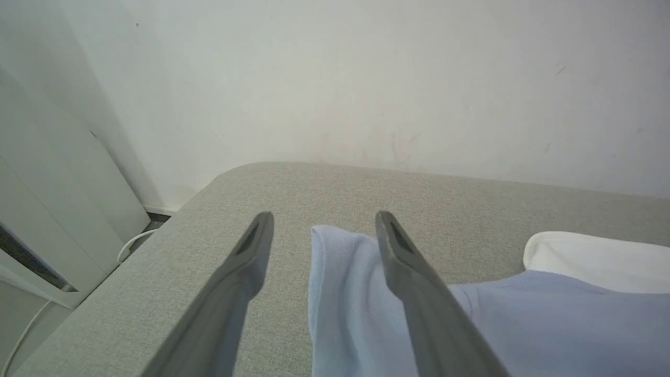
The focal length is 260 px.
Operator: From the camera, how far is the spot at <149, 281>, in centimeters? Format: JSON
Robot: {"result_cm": 25.5}
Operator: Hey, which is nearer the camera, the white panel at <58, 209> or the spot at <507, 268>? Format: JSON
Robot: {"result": "spot at <507, 268>"}
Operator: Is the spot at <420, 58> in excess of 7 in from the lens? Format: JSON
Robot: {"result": true}
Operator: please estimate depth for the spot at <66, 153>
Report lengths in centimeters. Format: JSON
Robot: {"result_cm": 60.9}
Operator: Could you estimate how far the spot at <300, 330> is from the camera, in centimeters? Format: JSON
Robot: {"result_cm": 19.6}
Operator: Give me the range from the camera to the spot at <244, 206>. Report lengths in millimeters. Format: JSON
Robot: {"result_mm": 338}
